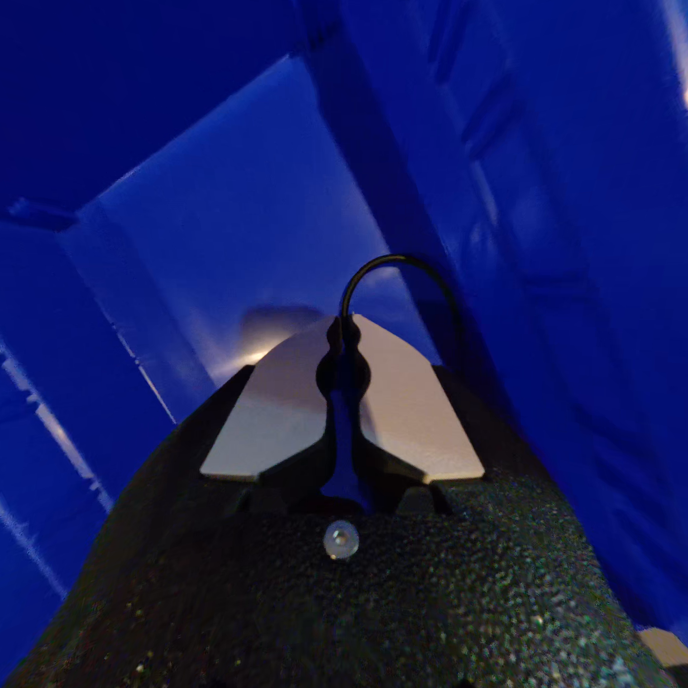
Could you check if the blue plastic bin seen at (231, 224) is closer to the camera than 0.06 m? Write 1 for yes and 0 for no. 0
Depth to pixel (44, 464), please. Measure in m. 0.119 m
How far off is the blue plastic bin seen at (231, 224) from pixel (242, 36), in m? 0.071 m
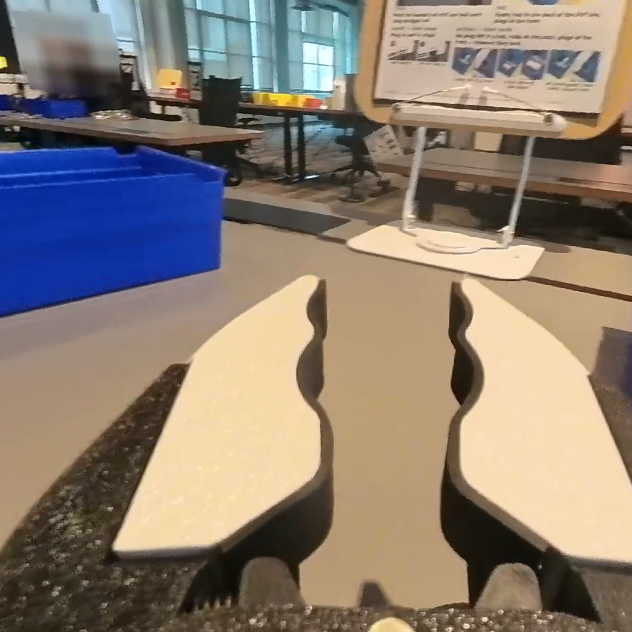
Could you check if pixel (2, 492) is closer to the camera than 0.6 m? Write 1 for yes and 0 for no. 1
Depth to pixel (550, 320), please. Measure in m. 0.411 m
How far off is the grey table seen at (2, 409) from pixel (480, 251), in m? 0.487 m
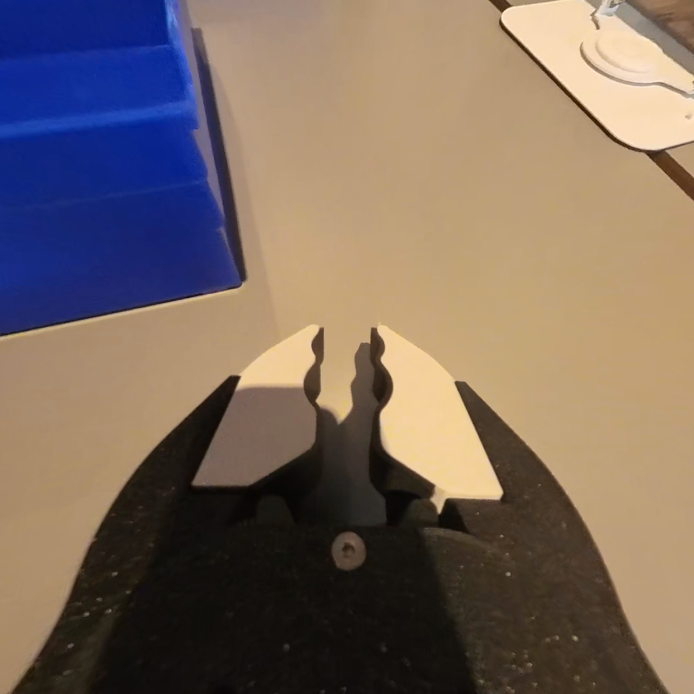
Could you check if the blue bin seen at (94, 169) is closer to the camera than 0.07 m? Write 1 for yes and 0 for no. 0
Depth to pixel (622, 140), please. Measure in m. 0.243 m
How far off is pixel (548, 466) from the blue bin seen at (94, 169), in m? 0.231 m
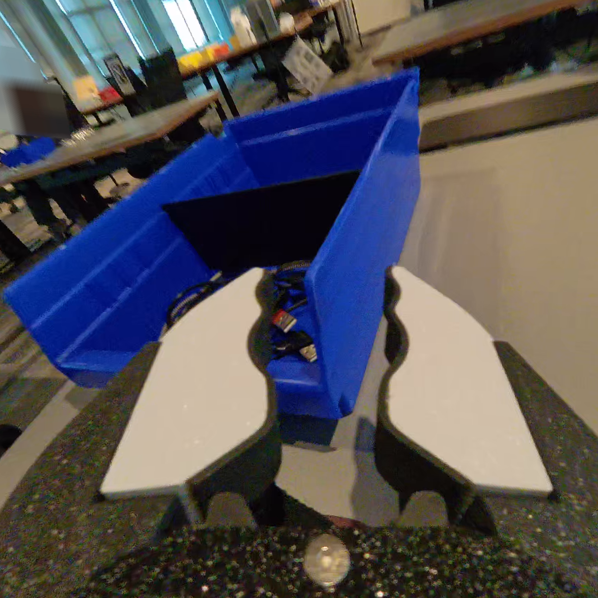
Could you check if the blue bin seen at (115, 293) is closer to the camera than 0.13 m? Write 1 for yes and 0 for no. 0
Depth to the black divider seen at (265, 226), please. Measure in m. 0.312 m
How far off is the black divider seen at (265, 226) from pixel (571, 14), in m? 1.853 m
